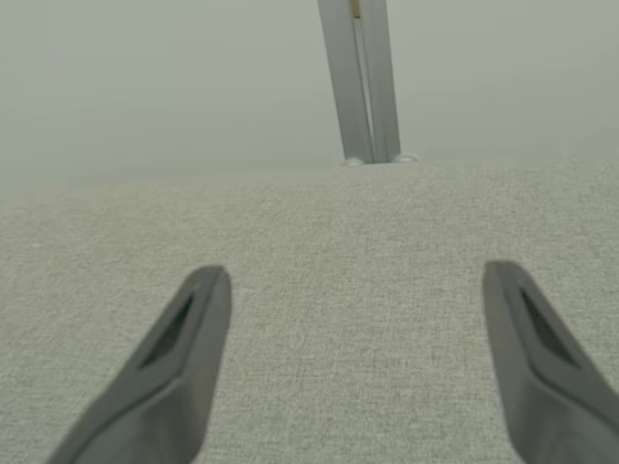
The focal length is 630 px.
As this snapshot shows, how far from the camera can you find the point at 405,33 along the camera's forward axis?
73.6 centimetres

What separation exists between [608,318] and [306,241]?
7.16 inches

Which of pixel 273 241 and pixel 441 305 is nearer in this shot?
pixel 441 305

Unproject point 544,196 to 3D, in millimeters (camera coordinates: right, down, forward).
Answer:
(152, -23, 407)

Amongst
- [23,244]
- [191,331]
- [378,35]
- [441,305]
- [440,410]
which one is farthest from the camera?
[378,35]

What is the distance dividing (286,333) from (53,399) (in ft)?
0.394

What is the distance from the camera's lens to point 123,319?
0.364 metres

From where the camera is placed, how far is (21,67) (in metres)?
0.867

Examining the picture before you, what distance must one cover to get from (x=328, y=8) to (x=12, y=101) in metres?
0.476

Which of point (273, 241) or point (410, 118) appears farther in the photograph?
point (410, 118)

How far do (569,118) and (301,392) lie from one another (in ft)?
1.919

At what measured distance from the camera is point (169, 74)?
0.825 meters

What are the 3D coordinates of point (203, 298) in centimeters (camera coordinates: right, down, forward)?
(-1.7, 1.1, 10.2)

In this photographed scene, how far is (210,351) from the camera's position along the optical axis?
0.096 metres

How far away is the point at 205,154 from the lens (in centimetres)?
87.7

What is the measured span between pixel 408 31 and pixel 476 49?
0.267 feet

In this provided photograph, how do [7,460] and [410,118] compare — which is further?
[410,118]

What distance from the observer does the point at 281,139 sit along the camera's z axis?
840mm

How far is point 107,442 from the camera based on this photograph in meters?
0.077

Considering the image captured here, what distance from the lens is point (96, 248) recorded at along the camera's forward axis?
0.448m

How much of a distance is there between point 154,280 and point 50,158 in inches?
24.63

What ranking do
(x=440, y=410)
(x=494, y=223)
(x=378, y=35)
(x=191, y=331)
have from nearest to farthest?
(x=191, y=331)
(x=440, y=410)
(x=494, y=223)
(x=378, y=35)

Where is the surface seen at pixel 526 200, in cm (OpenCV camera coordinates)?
(13.9, -2.0, 40.4)
